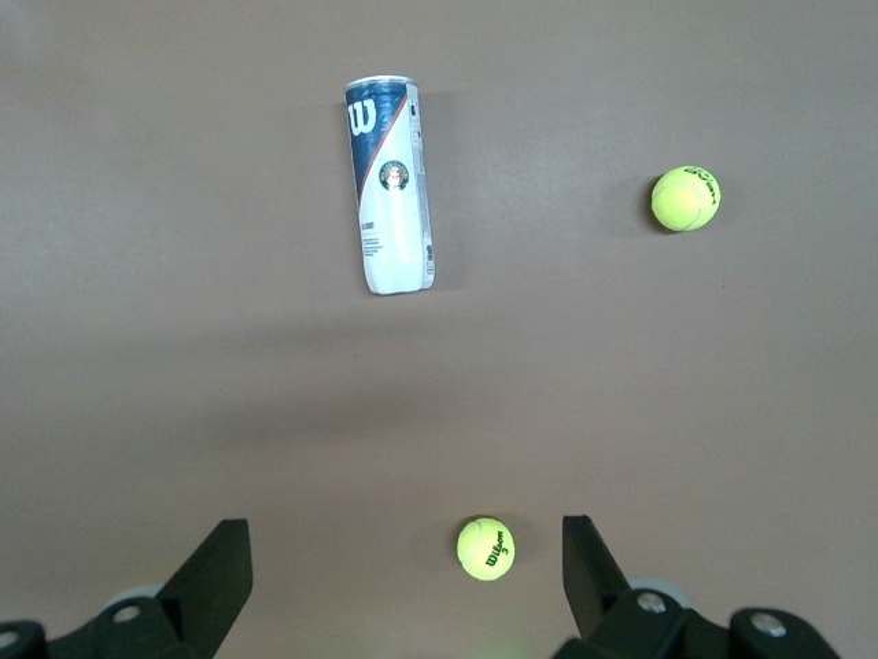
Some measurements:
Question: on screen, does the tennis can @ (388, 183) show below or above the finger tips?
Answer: above

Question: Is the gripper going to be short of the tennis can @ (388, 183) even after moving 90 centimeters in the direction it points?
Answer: nope

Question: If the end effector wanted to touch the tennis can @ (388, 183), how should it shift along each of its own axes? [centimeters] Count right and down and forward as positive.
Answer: (-3.8, -16.2, 37.7)

